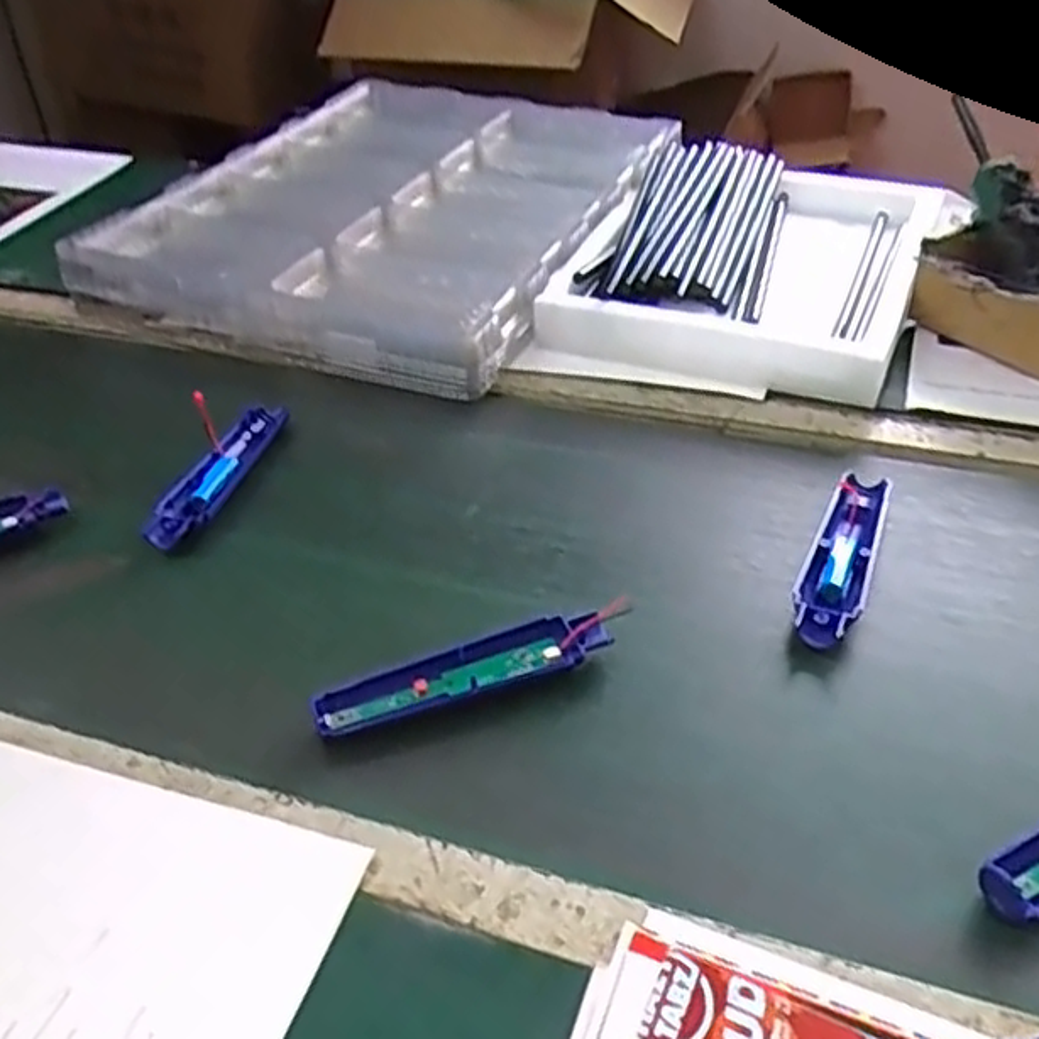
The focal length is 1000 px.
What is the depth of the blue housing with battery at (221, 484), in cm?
72.1
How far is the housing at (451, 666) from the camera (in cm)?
56.5
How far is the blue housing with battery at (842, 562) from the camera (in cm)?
63.4
